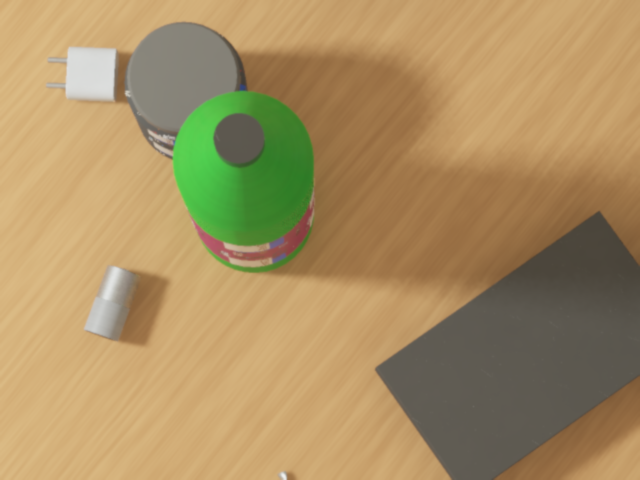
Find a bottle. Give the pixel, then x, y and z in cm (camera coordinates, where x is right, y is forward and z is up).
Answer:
(247, 180), at (-4.3, 124.5, 3.6)

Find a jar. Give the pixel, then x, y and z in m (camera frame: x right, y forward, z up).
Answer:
(178, 78), at (-0.096, 1.417, 0.110)

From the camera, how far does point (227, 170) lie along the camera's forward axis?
123.9cm

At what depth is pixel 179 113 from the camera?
141.4 cm

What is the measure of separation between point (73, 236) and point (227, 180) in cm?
30.2

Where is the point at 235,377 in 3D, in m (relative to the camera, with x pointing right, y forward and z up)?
(-0.061, 1.507, -0.100)

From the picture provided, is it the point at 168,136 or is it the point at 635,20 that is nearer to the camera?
the point at 168,136

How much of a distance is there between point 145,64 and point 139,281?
6.77 inches

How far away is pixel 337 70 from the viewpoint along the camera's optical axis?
1.54 m

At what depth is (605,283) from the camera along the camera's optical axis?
4.867 feet

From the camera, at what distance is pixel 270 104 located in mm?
1284

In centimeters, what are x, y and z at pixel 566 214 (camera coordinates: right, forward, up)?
(18.1, 152.3, 1.9)

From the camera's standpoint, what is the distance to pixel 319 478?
4.915 ft

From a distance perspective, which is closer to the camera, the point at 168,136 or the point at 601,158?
the point at 168,136

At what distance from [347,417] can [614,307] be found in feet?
0.68

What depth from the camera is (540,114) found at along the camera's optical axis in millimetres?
1533

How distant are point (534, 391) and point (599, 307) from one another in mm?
76

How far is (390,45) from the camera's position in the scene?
60.61 inches
